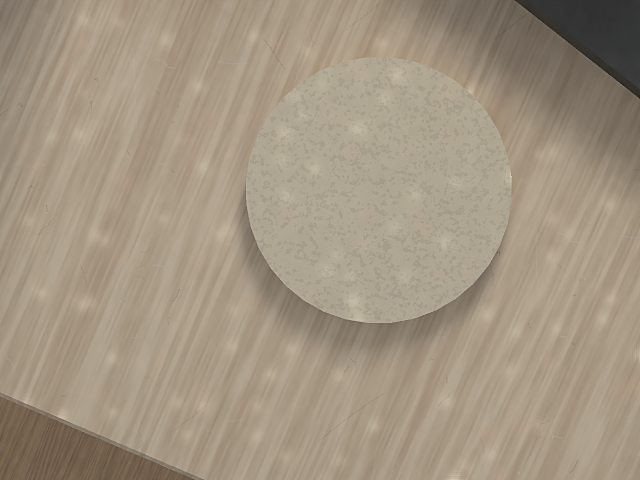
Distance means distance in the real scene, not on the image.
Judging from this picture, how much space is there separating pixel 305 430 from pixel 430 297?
68mm

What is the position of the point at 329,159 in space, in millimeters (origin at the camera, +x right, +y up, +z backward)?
(3, 29, -424)

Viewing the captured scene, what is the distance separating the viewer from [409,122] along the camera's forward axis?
1.388 ft

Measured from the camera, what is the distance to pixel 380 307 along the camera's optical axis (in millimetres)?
427

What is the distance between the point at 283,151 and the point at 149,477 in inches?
39.94

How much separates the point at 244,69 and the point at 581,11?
123 mm

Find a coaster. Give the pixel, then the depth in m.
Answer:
[378,190], 0.425 m

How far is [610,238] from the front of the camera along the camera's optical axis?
0.429 m

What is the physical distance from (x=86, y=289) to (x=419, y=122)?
137mm

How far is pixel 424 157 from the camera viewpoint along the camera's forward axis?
424mm

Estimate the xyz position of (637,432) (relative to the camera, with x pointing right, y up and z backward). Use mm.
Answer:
(118, -72, -433)

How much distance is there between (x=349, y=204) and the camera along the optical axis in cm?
42.5

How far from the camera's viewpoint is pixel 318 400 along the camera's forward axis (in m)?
0.433

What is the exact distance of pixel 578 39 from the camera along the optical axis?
1.356 feet

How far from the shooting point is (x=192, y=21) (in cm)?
42.6
